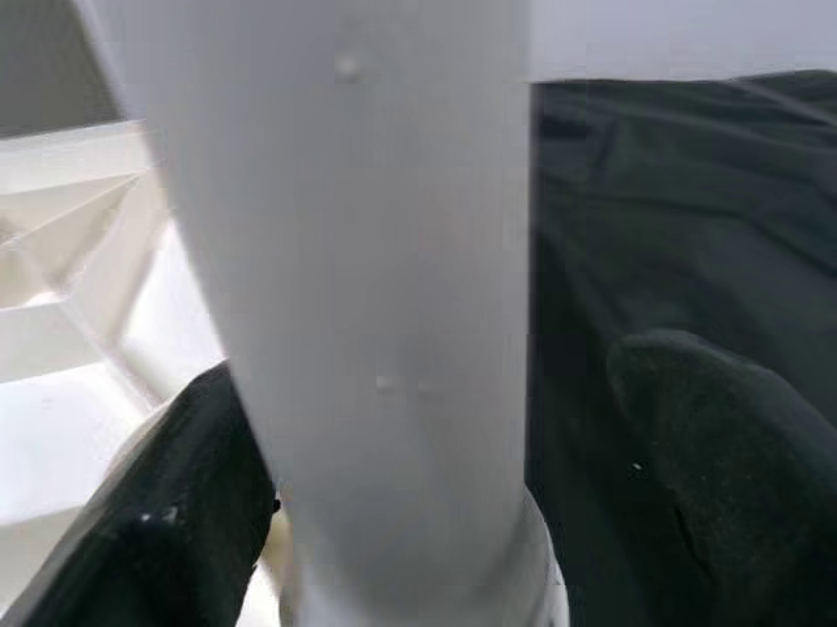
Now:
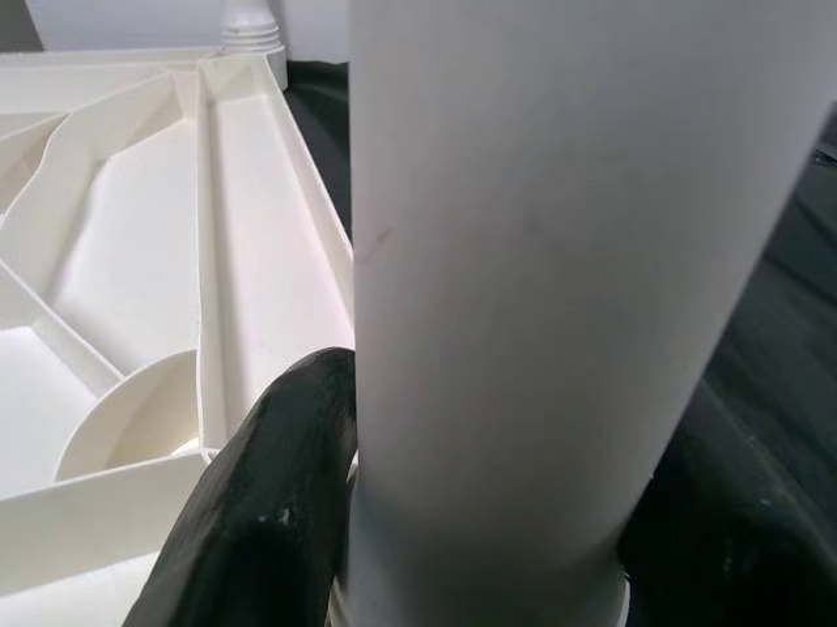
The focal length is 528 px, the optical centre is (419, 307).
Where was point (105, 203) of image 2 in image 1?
[168, 252]
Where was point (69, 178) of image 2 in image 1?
[141, 231]
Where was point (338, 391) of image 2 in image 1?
on the gripper
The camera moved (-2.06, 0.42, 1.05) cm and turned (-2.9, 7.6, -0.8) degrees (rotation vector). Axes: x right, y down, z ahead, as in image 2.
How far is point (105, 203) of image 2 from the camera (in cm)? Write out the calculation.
Same point in image 1: (168, 252)
Lens distortion: small
With the camera's turn undone = (168, 252) rotated by (2.9, -7.6, 0.8) degrees = (75, 215)
Parallax in x = 75 − 105 = -30 px
Pixels from centre = 75 − 419 = -344 px
Depth = (focal length × move right − pixels from centre × move ahead) / parallax = (528 × (-2.06) − (-344) × 1.05) / (-30) = (-1087.68 − (-361.2)) / (-30) = -726.48 / (-30) = 24.2 cm
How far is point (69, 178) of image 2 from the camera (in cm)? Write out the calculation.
Same point in image 1: (141, 231)
Lens distortion: small
With the camera's turn undone = (141, 231) rotated by (2.9, -7.6, 0.8) degrees = (42, 191)
Parallax in x = 42 − 69 = -27 px
Pixels from centre = 42 − 419 = -377 px
Depth = (focal length × move right − pixels from centre × move ahead) / parallax = (528 × (-2.06) − (-377) × 1.05) / (-27) = (-1087.68 − (-395.85)) / (-27) = -691.83 / (-27) = 25.6 cm
